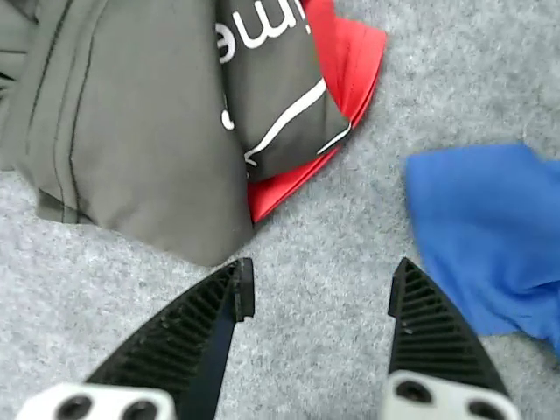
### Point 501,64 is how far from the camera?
Roughly 19.6 cm.

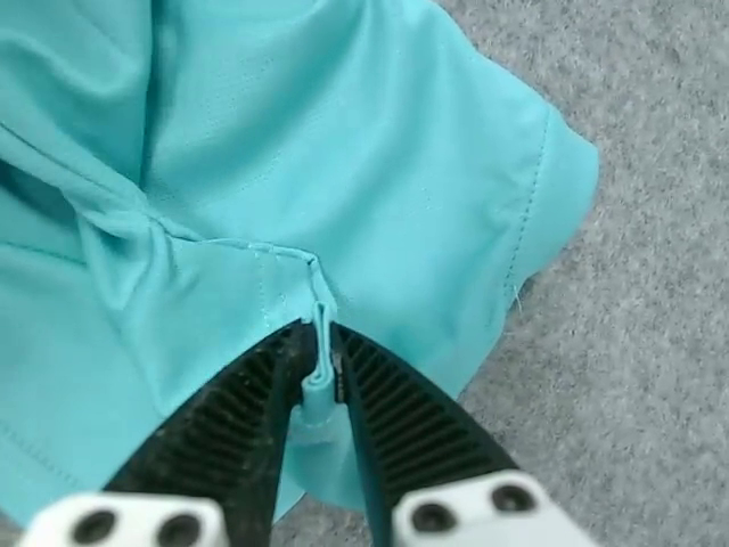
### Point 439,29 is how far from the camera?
Roughly 16.6 cm.

